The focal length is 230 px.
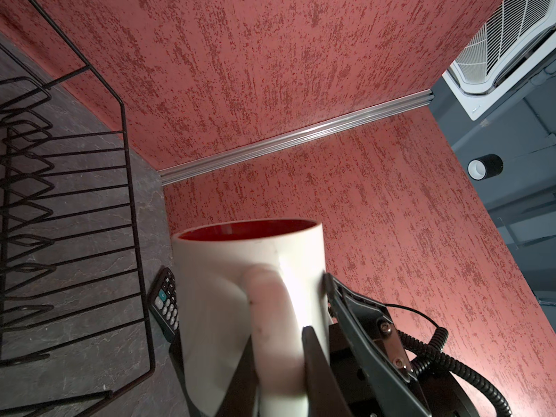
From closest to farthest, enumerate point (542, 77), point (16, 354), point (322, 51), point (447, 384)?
point (447, 384)
point (16, 354)
point (322, 51)
point (542, 77)

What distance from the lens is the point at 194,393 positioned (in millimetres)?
96

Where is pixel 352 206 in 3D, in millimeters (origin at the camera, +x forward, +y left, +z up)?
(728, -234, 5)

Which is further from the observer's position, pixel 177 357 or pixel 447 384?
pixel 447 384

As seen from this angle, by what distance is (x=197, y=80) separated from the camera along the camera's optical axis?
488 mm

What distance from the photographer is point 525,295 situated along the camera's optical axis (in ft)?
2.126

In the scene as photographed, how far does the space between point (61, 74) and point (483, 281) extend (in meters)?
1.070

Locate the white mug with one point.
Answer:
(217, 288)

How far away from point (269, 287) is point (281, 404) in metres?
0.030

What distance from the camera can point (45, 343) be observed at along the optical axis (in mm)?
258

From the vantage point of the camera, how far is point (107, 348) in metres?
0.340

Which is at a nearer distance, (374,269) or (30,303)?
(30,303)

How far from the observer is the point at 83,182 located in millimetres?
385

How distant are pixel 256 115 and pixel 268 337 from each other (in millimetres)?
638

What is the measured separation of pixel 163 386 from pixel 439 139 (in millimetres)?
960

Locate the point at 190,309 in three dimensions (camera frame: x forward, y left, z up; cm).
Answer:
(9.2, 3.4, -3.7)

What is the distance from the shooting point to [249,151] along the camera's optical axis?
0.763m

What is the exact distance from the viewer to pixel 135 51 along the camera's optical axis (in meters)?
0.402
